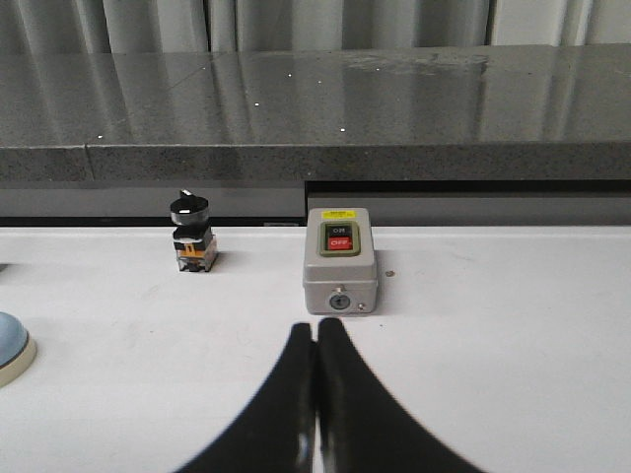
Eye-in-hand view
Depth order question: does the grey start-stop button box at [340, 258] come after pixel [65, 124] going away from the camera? No.
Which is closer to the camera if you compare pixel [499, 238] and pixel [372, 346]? pixel [372, 346]
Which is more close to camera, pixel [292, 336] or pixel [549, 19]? pixel [292, 336]
